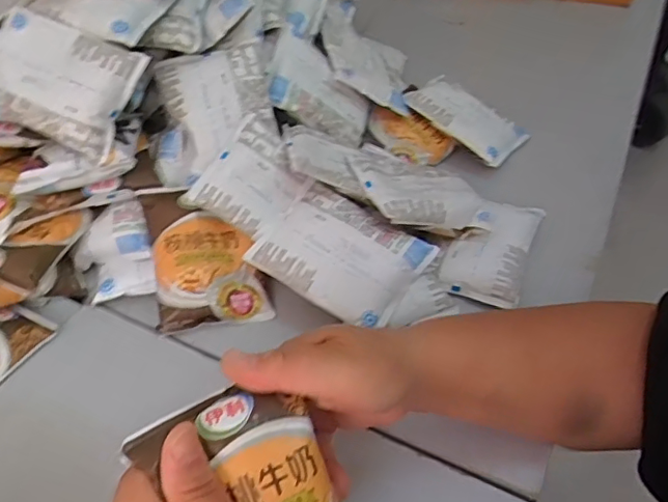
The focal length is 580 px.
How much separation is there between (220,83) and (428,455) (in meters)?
0.352

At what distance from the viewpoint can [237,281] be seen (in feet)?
1.632

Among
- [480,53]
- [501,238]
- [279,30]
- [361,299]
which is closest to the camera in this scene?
[361,299]

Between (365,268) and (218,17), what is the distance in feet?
0.879

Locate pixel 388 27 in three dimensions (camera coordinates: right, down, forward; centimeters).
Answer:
(10.4, -42.8, 111.3)

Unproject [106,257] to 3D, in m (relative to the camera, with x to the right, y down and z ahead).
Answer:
(-0.202, 0.006, 0.515)

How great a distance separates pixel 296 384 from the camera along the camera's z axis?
30.2 cm

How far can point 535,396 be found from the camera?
361 mm

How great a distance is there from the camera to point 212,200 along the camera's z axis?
0.488m

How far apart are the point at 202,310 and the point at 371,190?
17.4 cm

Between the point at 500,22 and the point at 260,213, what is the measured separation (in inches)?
25.70

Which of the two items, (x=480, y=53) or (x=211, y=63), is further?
(x=480, y=53)

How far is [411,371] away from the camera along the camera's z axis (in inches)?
12.81

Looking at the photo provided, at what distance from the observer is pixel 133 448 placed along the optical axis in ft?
0.908

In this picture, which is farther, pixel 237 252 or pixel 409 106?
pixel 409 106

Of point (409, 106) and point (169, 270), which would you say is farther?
point (409, 106)

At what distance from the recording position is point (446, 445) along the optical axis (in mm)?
408

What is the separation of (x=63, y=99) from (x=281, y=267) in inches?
8.48

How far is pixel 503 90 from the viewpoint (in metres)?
1.138

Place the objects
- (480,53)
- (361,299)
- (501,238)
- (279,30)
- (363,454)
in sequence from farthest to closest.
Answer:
(480,53) > (279,30) > (501,238) > (361,299) > (363,454)

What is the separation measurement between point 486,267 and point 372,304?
112mm

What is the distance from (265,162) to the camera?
1.652 ft

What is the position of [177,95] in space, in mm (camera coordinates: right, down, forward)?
(-138, -137, 515)
